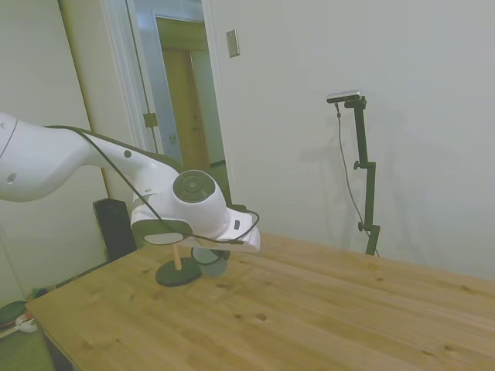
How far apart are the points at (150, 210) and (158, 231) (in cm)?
3.9
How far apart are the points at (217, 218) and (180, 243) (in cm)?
19.9
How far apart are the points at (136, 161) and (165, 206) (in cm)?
11.6
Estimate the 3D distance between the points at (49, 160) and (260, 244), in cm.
43.6
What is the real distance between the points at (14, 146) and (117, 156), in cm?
17.2
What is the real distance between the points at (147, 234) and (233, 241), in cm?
17.4
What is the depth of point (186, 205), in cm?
50.4
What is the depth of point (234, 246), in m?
0.68
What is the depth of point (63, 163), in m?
0.43
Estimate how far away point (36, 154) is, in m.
0.40
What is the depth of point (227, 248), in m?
0.69
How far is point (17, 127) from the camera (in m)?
0.39
